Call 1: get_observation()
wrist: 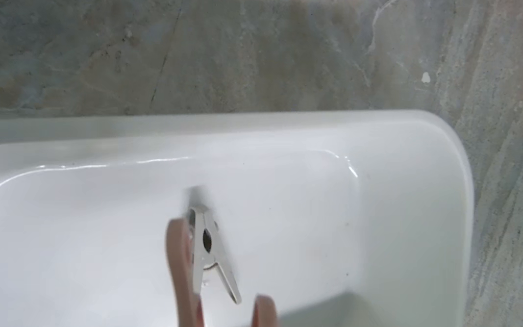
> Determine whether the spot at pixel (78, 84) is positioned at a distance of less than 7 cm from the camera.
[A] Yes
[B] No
B
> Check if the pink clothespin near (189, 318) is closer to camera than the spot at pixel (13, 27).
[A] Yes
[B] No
A
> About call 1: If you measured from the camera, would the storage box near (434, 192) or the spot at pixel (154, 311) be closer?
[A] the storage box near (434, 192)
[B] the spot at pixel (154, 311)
B
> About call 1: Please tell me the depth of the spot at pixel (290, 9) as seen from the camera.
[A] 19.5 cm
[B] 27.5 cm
A
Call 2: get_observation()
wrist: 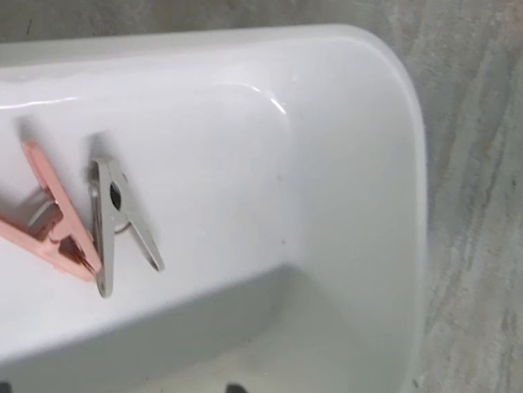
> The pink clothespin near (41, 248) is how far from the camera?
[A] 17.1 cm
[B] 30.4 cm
A
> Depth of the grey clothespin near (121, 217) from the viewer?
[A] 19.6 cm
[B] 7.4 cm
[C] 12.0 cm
A
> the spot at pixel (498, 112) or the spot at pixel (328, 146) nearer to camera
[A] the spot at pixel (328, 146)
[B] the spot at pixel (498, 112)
A
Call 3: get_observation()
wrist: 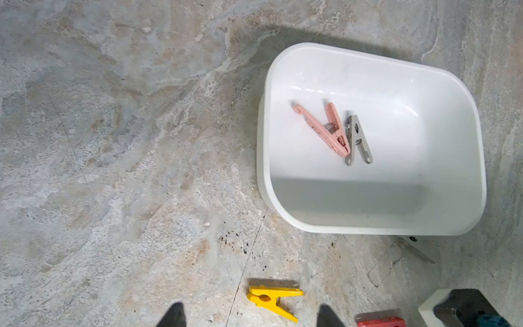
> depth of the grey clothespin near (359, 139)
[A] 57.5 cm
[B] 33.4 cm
B
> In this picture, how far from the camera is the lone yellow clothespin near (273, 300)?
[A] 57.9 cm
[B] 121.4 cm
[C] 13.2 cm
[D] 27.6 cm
D
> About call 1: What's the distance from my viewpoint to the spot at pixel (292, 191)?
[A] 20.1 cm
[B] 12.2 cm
A
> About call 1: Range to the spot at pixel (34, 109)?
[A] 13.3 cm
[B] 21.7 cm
A
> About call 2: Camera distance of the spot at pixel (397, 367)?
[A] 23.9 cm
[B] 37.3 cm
A
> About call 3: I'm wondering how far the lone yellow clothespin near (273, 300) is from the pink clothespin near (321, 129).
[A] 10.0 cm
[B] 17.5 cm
B
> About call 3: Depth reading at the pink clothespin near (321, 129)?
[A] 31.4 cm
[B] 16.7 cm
A
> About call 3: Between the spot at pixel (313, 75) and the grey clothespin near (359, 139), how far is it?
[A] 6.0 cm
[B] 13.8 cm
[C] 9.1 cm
C
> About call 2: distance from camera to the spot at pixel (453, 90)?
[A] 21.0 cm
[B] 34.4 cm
B
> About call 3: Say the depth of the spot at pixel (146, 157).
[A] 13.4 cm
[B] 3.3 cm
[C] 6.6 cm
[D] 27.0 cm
D
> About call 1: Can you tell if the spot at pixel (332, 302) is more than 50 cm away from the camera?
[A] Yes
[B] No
B
